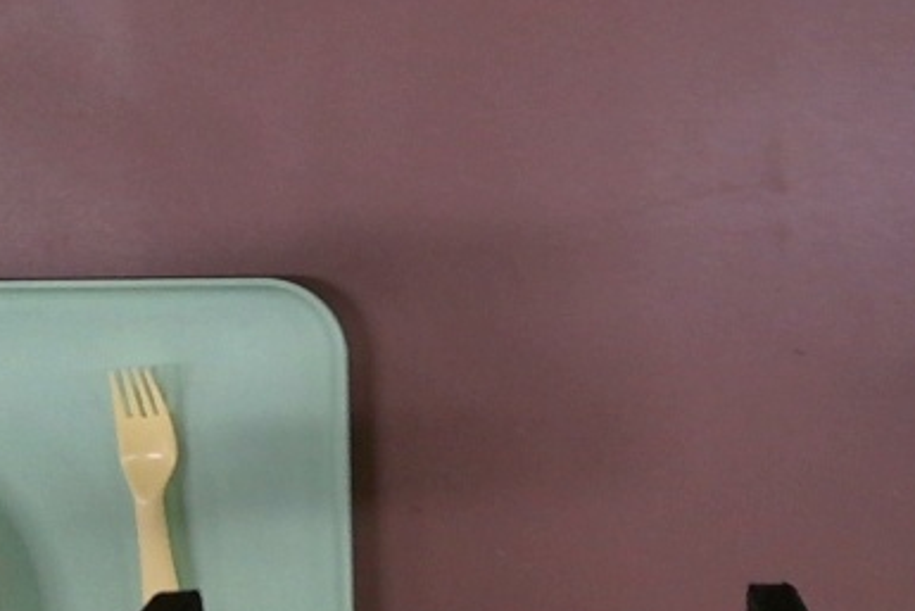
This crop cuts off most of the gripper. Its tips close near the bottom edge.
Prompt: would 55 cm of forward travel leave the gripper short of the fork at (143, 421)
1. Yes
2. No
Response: 2.

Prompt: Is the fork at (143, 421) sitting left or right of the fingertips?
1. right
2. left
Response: 2.

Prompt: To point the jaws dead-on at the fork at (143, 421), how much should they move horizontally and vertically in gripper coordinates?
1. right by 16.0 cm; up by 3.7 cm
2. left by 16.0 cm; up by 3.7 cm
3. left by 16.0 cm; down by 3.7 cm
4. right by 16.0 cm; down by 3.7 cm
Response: 3.

